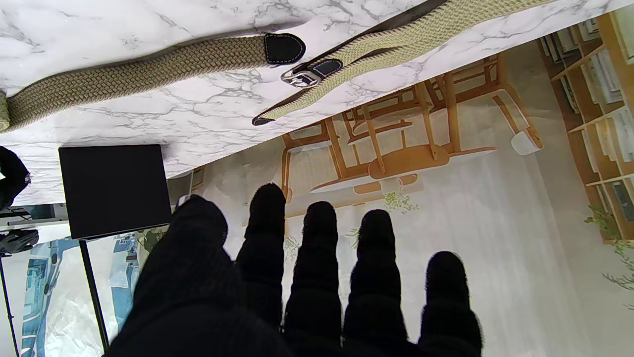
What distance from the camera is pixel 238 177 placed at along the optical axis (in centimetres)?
80.8

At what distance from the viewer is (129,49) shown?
0.24 meters

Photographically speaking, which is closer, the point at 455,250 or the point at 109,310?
the point at 455,250

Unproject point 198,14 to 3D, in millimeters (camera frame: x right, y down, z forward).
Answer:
(-90, -140, 215)

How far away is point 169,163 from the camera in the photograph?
64.5 centimetres

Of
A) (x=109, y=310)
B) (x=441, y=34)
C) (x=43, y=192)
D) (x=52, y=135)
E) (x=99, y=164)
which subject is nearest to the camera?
(x=441, y=34)

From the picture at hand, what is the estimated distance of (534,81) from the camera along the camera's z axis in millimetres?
563

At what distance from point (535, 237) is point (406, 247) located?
0.25 metres

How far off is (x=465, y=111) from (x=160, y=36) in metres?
0.61

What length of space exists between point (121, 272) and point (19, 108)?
1.79m

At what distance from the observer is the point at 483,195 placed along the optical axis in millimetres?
575

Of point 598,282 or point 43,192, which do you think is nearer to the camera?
point 598,282

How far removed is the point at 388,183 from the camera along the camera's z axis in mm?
645

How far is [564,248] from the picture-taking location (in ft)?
1.70

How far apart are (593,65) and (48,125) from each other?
3.084 ft

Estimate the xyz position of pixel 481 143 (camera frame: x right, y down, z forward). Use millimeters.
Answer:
(373, -101, 589)

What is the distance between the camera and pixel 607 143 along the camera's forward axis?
520mm

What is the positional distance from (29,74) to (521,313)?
2.646 feet

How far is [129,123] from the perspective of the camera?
386mm

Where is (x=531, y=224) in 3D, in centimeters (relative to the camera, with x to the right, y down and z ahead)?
(44.5, 7.1, 54.1)

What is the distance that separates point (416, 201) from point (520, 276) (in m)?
0.24

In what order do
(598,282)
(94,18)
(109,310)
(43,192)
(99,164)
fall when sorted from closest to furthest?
(94,18) < (99,164) < (598,282) < (43,192) < (109,310)

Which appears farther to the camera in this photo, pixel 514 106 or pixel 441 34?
pixel 514 106
